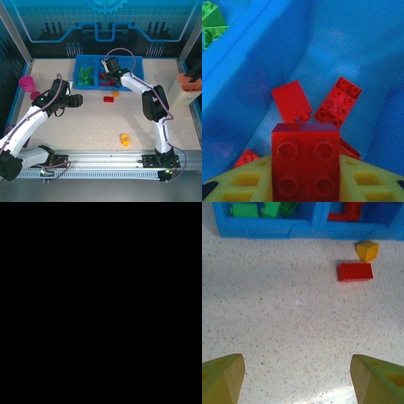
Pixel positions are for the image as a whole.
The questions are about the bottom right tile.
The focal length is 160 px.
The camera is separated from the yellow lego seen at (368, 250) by 12 inches.
